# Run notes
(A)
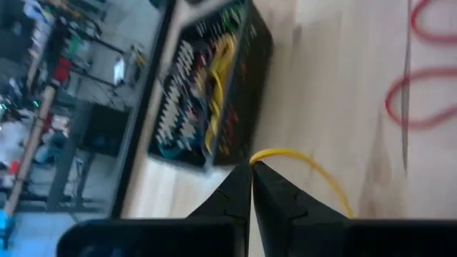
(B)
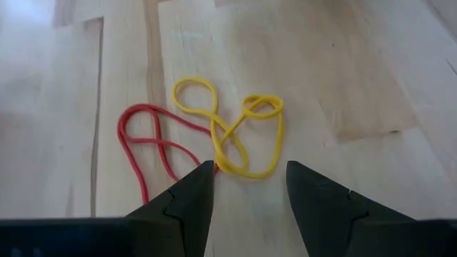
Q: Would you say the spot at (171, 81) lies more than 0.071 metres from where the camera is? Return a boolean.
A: True
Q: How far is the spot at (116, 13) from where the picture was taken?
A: 0.18 metres.
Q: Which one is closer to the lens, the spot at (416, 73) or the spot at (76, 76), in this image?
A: The spot at (416, 73).
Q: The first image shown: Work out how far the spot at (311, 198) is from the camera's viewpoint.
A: 0.07 metres.
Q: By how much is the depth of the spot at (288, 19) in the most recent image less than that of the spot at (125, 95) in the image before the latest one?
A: 2.84 metres.
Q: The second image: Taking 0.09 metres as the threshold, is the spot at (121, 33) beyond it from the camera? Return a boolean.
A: True
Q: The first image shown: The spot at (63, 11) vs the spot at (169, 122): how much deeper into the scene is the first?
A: 2.31 metres.
